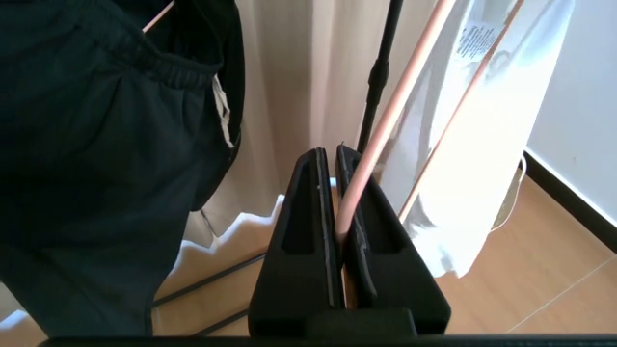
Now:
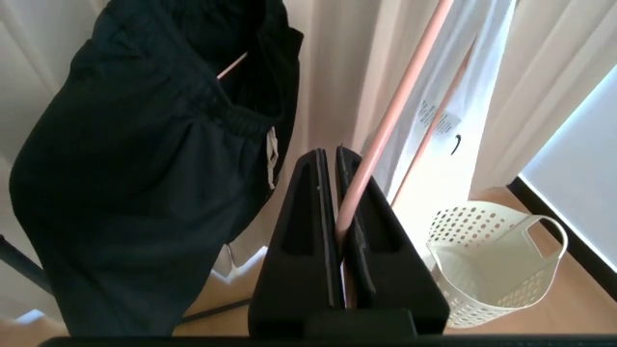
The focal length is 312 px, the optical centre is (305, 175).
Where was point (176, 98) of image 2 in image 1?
[93, 50]
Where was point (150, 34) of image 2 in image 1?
out of view
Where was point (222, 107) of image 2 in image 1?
[150, 57]
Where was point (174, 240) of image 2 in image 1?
[128, 207]
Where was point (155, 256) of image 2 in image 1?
[111, 227]
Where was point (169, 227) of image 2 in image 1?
[118, 194]
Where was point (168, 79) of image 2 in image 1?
[76, 28]
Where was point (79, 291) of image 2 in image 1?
[29, 271]
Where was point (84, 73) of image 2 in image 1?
out of view
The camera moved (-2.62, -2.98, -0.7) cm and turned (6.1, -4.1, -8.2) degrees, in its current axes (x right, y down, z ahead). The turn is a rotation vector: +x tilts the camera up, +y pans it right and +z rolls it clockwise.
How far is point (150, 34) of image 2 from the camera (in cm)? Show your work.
In image 1: out of view, so can't triangulate
Depth ≈ 26.5 cm
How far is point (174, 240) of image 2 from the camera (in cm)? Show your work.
In image 1: (128, 207)
Lens distortion: small
With the camera's turn undone = (128, 207) rotated by (-6.1, 4.1, 8.2) degrees = (149, 216)
Shift in x = 149 - 174 = -25 px
Pixels from centre = 149 - 305 = -156 px
Depth = (focal length * move right - pixels from centre * move ahead) / shift = (312 * (-2.62) - (-156) * (-0.7)) / (-25) = (-817.44 - 109.2) / (-25) = -926.64 / (-25) = 37.1 cm
